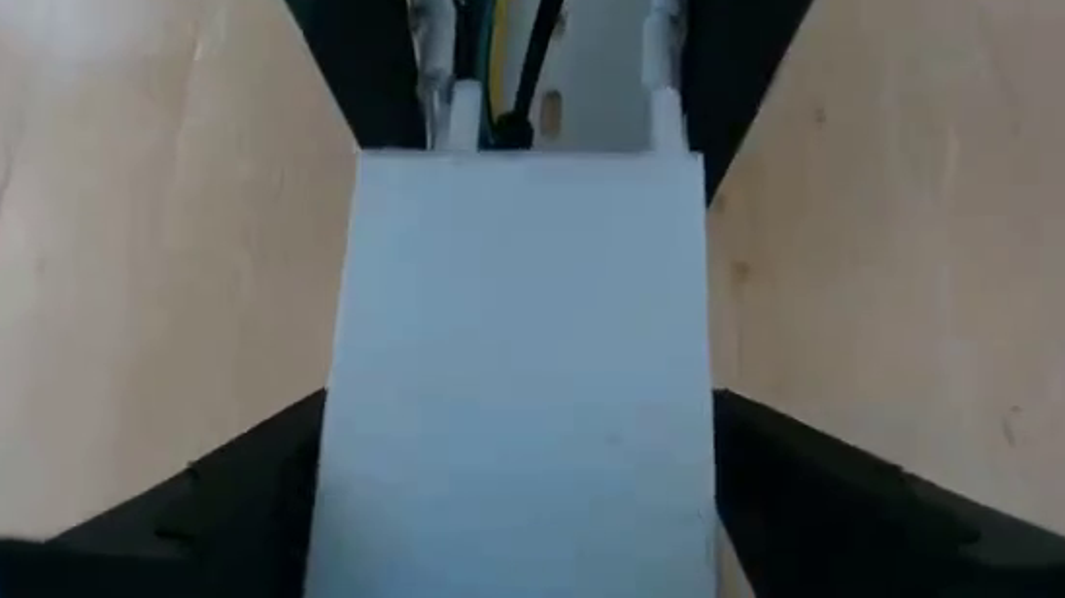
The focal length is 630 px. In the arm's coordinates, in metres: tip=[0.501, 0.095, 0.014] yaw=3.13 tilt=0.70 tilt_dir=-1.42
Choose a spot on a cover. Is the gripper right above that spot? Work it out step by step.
Cover: pixel (519, 395)
Spot straight below the gripper: (537, 427)
Error right in the picture ≈ -0.001 m
Error up in the picture ≈ 0.000 m
Picture right, in the arm's axes = (cos(yaw), sin(yaw)) = (cos(3.13), sin(3.13)) = (-1.000, 0.012)
Picture up, in the arm's axes = (-sin(yaw), cos(yaw)) = (-0.012, -1.000)
Move = error right × picture right + error up × picture up = -0.001 × (-1.000, 0.012) + 0.000 × (-0.012, -1.000) = (0.001, 0.000) m
New position = tip + move = (0.501, 0.095) + (0.001, 0.000) = (0.502, 0.095) m
Length of the move = √(0.001² + 0.000²) = 0.001 m
Lined up (within 0.02 m)? 0.001 < 0.02, so yes
